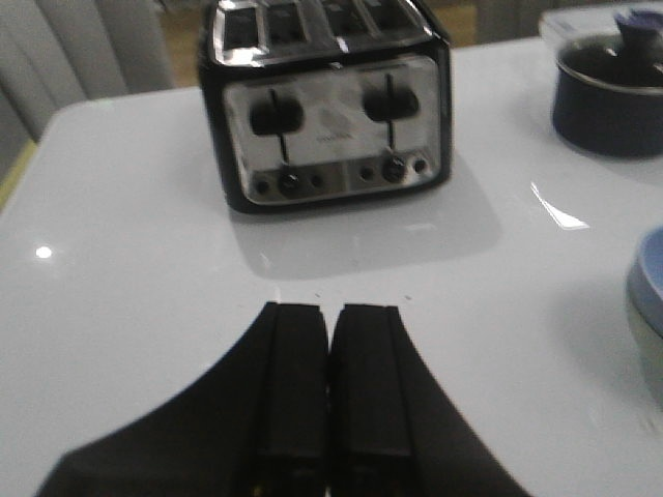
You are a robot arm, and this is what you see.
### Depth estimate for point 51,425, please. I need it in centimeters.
40.1

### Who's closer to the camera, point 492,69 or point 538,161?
point 538,161

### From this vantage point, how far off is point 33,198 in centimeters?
66.2

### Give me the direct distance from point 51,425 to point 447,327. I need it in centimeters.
33.0

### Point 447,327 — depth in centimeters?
44.3

